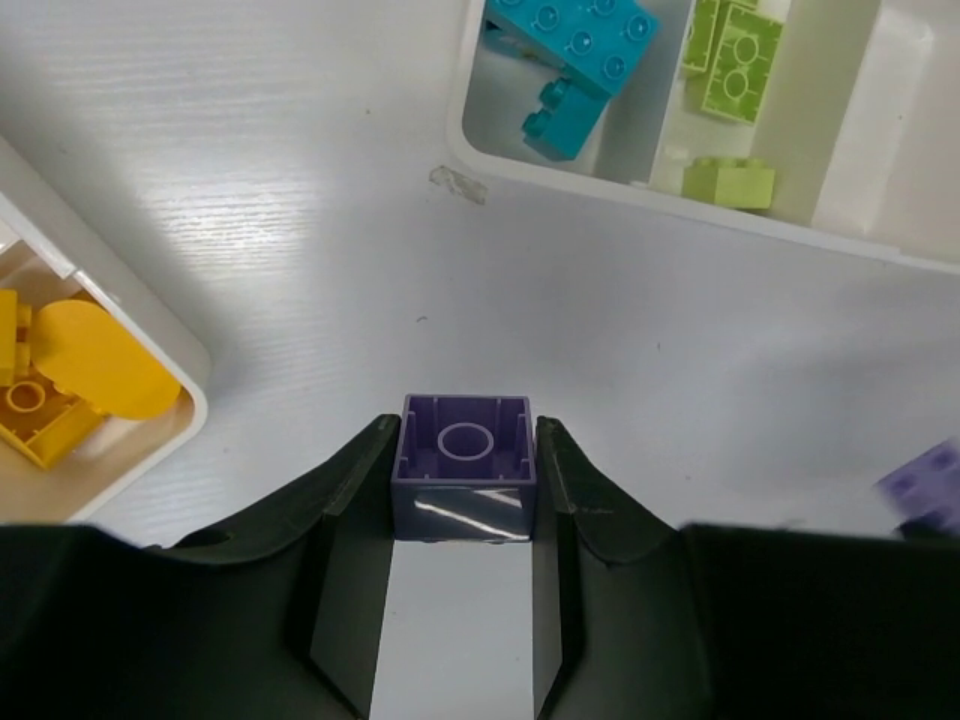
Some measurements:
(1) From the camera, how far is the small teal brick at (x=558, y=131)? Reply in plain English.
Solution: The camera is separated from the small teal brick at (x=558, y=131) by 26.1cm.
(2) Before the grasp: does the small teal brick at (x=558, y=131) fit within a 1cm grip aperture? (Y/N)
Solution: N.
